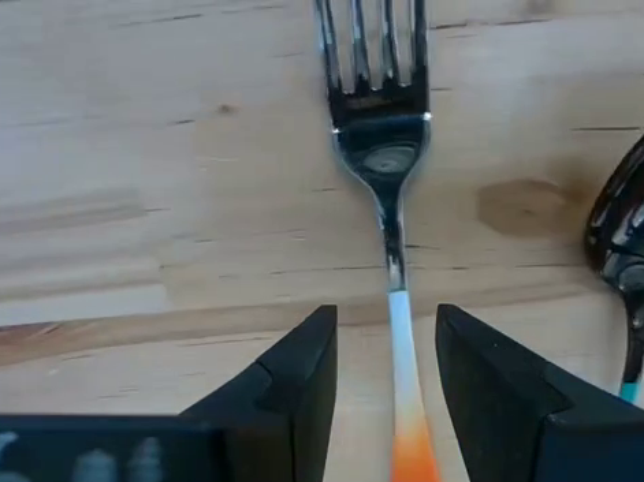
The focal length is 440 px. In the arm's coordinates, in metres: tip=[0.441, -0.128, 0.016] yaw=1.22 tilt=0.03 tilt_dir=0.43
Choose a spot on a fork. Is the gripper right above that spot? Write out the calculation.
Fork: pixel (388, 260)
Going straight down, the gripper lands at: (384, 283)
Gap right in the picture ≈ 0.002 m
Gap up in the picture ≈ 0.007 m
Picture right, in the arm's axes = (cos(yaw), sin(yaw)) = (cos(1.22), sin(1.22)) = (0.344, 0.939)
Picture up, in the arm's axes = (-sin(yaw), cos(yaw)) = (-0.939, 0.344)
Move = gap right × picture right + gap up × picture up = 0.002 × (0.344, 0.939) + 0.007 × (-0.939, 0.344) = (-0.006, 0.004) m
Goal = tip + move = (0.441, -0.128) + (-0.006, 0.004) = (0.435, -0.124) m
Distance to move = √((-0.006)² + 0.004²) = 0.007 m
Lined up (within 0.02 m)? 0.007 < 0.02, so yes
